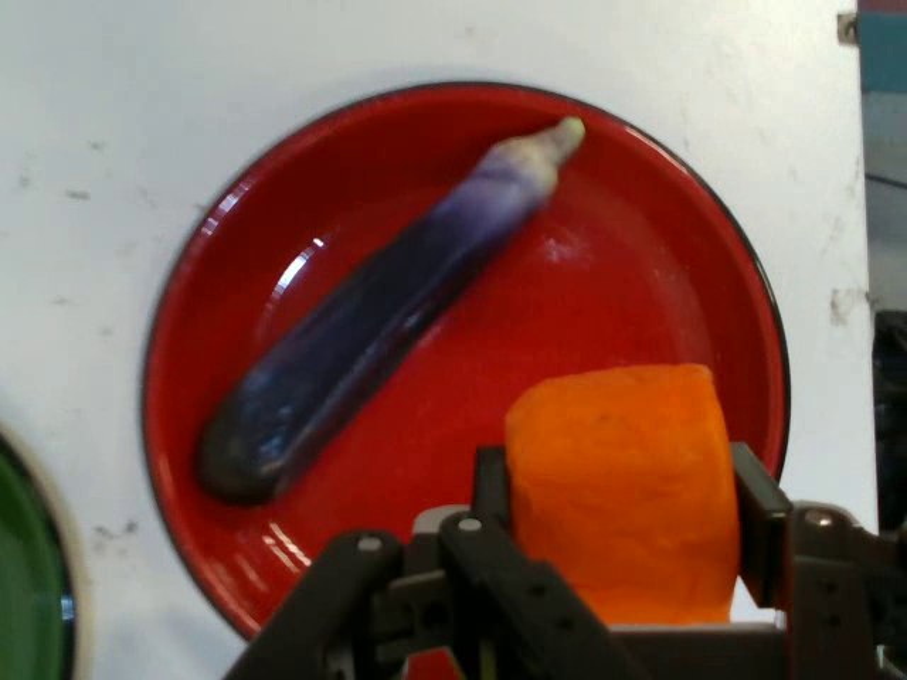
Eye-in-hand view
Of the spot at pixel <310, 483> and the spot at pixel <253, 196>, the spot at pixel <310, 483> is lower.
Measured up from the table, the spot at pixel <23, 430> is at 0.0 centimeters.
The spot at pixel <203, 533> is 2.6 centimeters above the table.
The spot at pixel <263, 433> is 3.7 centimeters above the table.
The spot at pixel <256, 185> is 3.8 centimeters above the table.
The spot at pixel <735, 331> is 1.9 centimeters above the table.
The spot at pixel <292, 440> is 3.4 centimeters above the table.
